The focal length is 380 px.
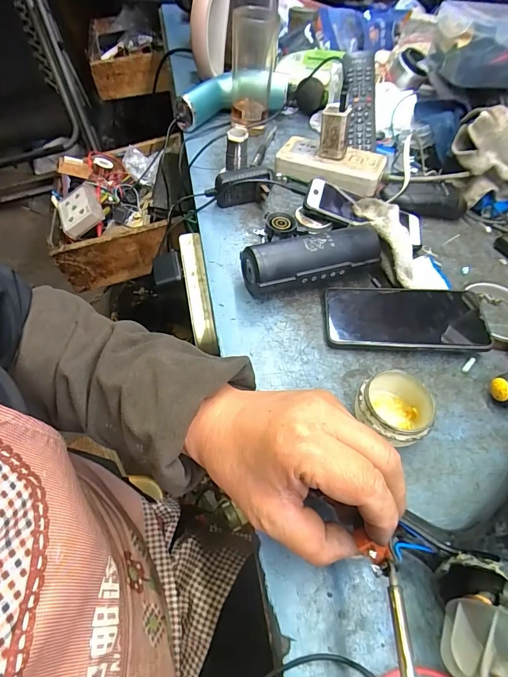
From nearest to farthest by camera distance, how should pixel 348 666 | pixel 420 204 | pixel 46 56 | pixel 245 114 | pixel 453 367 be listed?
pixel 348 666
pixel 453 367
pixel 420 204
pixel 245 114
pixel 46 56

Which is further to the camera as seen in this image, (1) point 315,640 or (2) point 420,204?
(2) point 420,204

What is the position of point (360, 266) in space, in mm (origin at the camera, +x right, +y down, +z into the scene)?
(118, -80, 423)

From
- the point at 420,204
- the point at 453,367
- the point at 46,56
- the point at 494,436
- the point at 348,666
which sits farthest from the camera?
the point at 46,56

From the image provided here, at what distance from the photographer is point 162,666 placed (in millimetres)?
272

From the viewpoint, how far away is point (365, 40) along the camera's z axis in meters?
0.759

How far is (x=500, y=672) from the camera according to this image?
0.201 metres

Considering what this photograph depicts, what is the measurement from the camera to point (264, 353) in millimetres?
380

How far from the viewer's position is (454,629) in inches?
8.42

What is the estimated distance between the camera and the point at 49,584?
183mm

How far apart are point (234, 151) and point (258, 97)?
194 millimetres

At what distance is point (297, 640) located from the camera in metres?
0.246

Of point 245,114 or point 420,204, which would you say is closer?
point 420,204

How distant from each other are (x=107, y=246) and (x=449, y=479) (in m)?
0.590

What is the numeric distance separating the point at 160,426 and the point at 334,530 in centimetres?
12.2

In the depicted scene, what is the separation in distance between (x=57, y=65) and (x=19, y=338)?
1763 millimetres

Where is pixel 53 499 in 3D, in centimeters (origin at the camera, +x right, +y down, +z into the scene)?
(-10.7, 8.5, 20.3)

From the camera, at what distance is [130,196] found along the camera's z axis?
0.742 metres

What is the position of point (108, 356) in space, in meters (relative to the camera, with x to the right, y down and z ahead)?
(-0.106, 0.013, 0.278)

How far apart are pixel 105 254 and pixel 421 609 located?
2.076ft

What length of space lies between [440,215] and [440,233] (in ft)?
0.100

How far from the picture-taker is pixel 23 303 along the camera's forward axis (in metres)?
0.303
